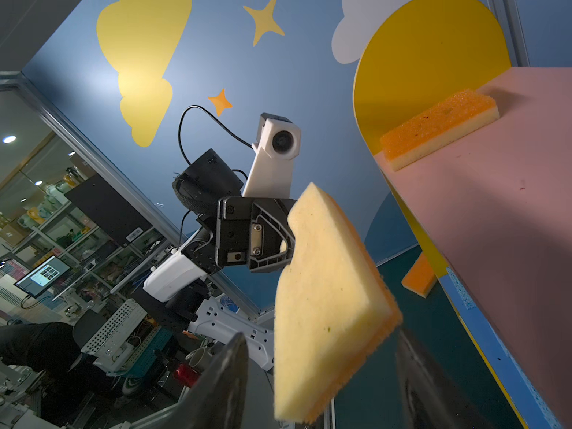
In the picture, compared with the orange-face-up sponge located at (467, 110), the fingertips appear lower.
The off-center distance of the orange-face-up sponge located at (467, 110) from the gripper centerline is 158 millimeters right.
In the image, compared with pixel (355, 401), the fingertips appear higher.
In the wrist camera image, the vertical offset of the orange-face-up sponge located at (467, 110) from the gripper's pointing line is 51 millimeters up.
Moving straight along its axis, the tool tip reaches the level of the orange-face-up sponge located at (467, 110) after 205 millimeters.
